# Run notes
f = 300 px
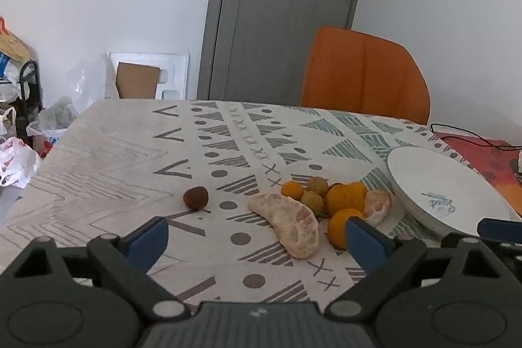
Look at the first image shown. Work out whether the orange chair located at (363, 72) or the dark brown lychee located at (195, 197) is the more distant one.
The orange chair

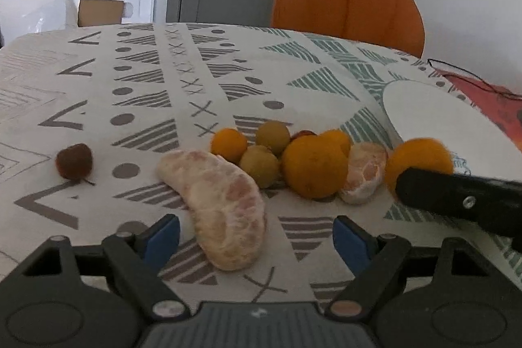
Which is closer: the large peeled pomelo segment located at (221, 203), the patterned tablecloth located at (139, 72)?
The large peeled pomelo segment

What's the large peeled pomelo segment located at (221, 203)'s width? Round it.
4 centimeters

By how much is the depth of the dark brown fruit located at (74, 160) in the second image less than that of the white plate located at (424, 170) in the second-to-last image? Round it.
25 centimeters

